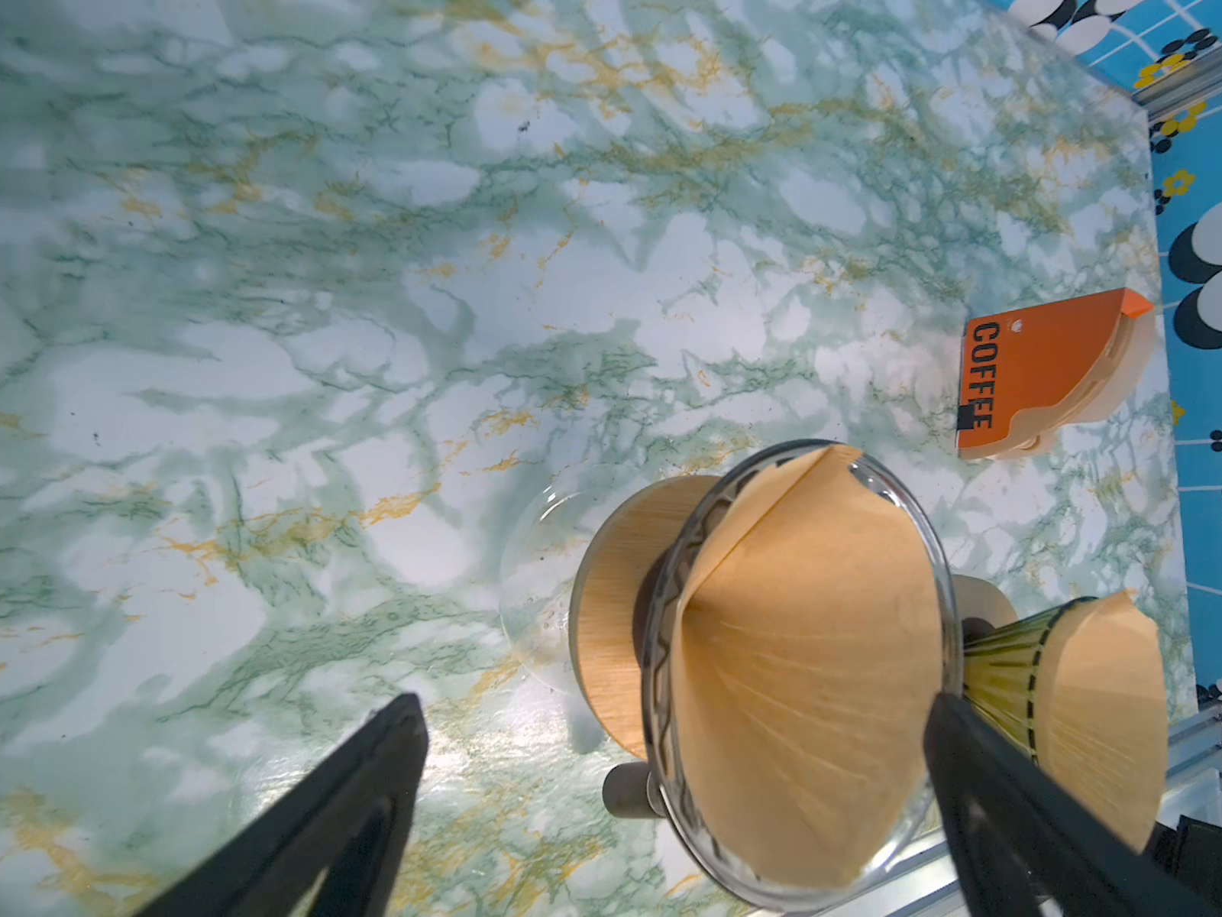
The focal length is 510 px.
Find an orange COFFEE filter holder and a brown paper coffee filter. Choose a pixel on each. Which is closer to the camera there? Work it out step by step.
Orange COFFEE filter holder: at (1034, 374), depth ~ 40.6 cm
Brown paper coffee filter: at (804, 650), depth ~ 17.8 cm
Comparison: 17.8 < 40.6
Closer: brown paper coffee filter
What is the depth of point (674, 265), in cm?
34.0
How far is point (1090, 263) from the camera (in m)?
0.57
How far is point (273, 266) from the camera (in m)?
0.24
